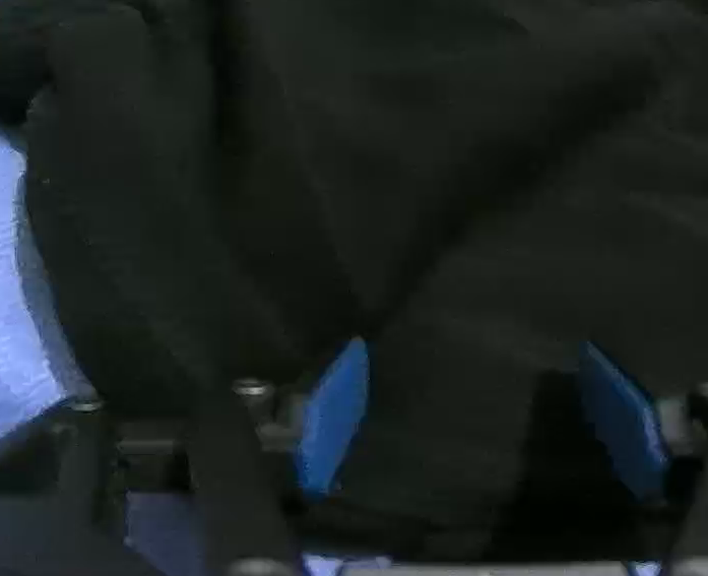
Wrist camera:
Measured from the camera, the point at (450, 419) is 0.146m away.
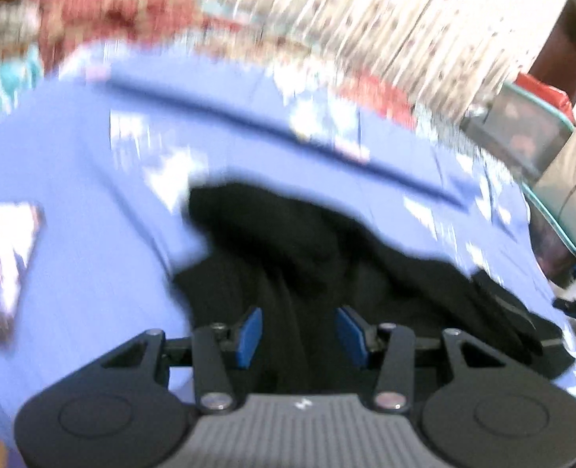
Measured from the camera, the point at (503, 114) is 1.052m away.
